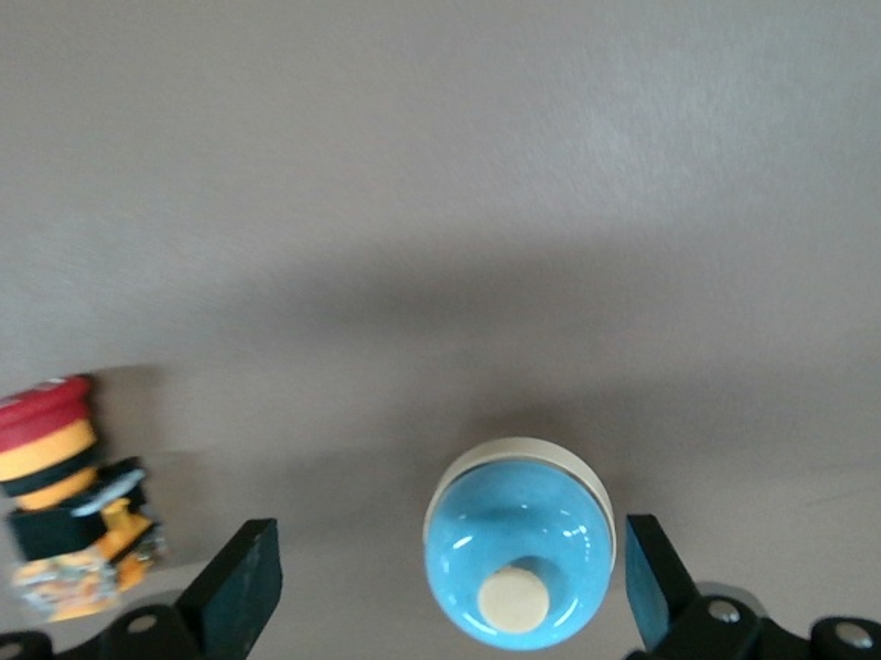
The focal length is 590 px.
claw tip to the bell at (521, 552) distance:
2.2 centimeters.
